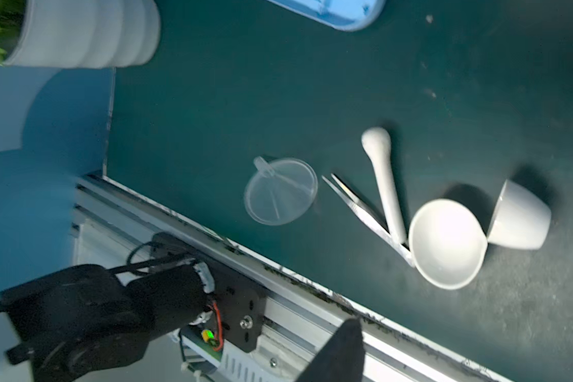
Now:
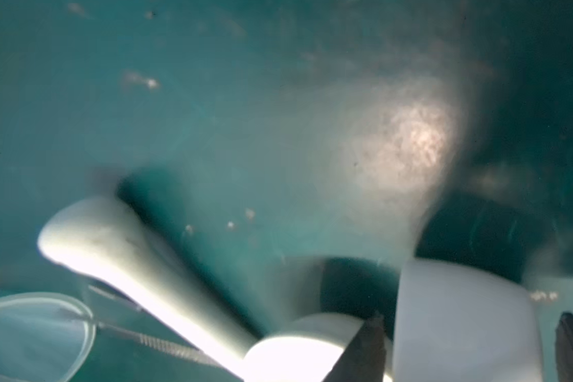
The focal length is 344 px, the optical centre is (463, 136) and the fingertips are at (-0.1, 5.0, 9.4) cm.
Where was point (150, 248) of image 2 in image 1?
[391, 155]
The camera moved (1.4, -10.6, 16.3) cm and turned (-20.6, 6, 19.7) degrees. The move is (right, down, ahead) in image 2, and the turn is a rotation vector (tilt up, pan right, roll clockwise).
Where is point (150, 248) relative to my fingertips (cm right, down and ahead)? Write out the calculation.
In image 1: (391, 155)
Lens distortion: small
With the camera's turn undone = (391, 155) rotated by (20.6, -6, -19.7) degrees = (339, 61)
Disparity in x = 339 - 150 = 189 px
Pixels from centre = 339 - 463 = -124 px
Depth = (focal length × move right - pixels from centre × move ahead) / disparity = (344 × 1.4 - (-124) × 16.3) / 189 = (481.6 - (-2021.2)) / 189 = 2502.8 / 189 = 13.2 cm
Right of the camera ≈ -12.1 cm
Down from the camera ≈ 4.1 cm
From the fingertips = (right, down, depth) - fingertips = (-12.1, 4.1, 13.2) - (-0.1, 5.0, 9.4) = (-12.0, -0.9, 3.8) cm
Is that point where the fingertips would close? no
